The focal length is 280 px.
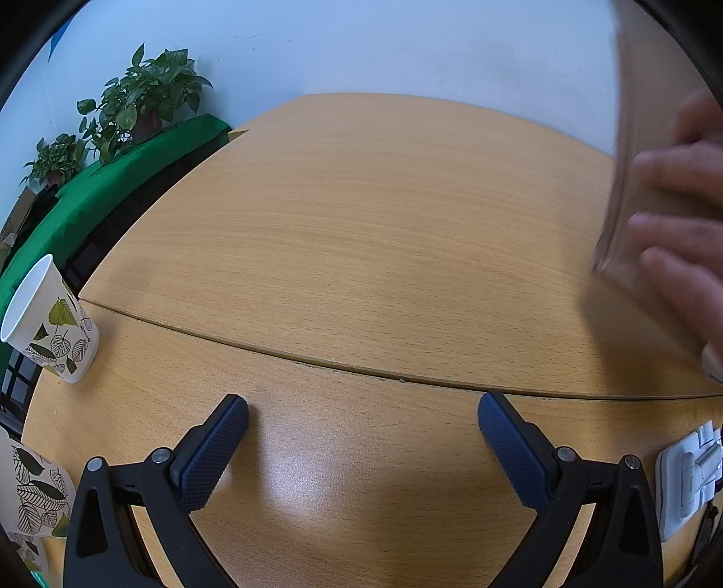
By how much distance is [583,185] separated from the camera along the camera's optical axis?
0.888ft

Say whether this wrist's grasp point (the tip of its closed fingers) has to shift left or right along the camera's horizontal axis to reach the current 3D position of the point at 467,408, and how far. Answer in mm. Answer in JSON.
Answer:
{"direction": "right", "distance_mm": 48}

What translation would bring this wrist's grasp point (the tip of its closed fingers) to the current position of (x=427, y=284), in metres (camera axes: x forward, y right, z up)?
(0.025, 0.038, 0.051)

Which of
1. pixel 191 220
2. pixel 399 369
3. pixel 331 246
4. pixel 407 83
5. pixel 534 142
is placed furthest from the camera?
pixel 407 83

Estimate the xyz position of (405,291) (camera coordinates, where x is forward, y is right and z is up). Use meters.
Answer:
(0.153, 0.024, 0.012)

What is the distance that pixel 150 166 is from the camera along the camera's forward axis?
52.2 centimetres

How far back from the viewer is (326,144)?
298 millimetres

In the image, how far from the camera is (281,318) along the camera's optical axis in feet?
0.472

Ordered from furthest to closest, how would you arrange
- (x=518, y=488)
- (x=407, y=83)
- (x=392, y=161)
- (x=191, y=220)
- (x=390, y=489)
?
(x=407, y=83), (x=392, y=161), (x=191, y=220), (x=390, y=489), (x=518, y=488)

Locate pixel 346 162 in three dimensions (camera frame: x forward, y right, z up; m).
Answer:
(0.257, -0.016, 0.156)

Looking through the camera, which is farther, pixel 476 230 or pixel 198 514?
pixel 476 230

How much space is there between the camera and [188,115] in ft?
2.013

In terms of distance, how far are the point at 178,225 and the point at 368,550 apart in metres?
0.274

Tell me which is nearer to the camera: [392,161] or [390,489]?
[390,489]

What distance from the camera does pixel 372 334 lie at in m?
0.137

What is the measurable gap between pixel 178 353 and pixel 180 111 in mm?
945

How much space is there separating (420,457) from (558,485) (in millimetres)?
61

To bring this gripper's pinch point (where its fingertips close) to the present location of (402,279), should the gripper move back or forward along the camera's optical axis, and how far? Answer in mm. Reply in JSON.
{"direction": "forward", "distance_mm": 28}

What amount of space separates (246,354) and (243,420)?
3.8cm

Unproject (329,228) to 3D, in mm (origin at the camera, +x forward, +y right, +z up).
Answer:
(188, -23, 60)

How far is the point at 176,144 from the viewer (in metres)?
0.587

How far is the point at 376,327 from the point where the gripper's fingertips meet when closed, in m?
0.030

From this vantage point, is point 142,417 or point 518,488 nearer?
point 518,488

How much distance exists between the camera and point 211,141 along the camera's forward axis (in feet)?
2.318

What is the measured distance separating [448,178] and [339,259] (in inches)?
6.03

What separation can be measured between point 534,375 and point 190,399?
0.175 metres

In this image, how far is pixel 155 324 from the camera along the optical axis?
0.142m
